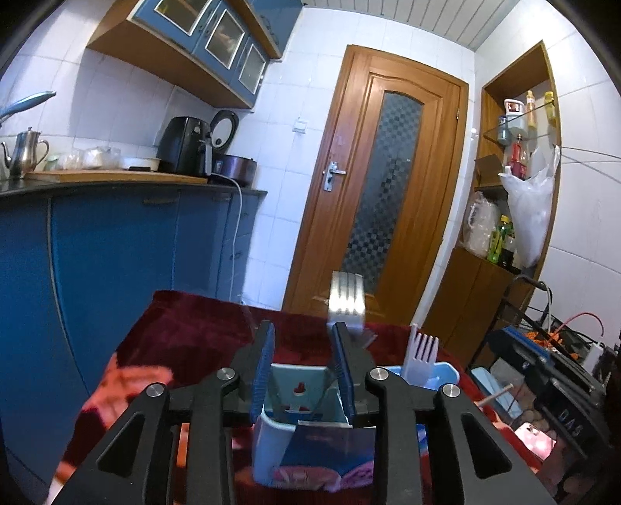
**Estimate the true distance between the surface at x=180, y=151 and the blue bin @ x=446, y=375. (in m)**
Around 1.117 meters.

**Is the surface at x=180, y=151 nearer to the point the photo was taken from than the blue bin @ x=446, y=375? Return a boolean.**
False

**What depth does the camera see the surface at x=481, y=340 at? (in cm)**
Around 74.7 centimeters.

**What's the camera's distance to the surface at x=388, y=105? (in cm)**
Around 116.1 centimeters.

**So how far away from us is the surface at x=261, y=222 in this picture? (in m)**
Around 1.488 meters.

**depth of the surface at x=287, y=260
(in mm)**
Around 1527 millimeters.

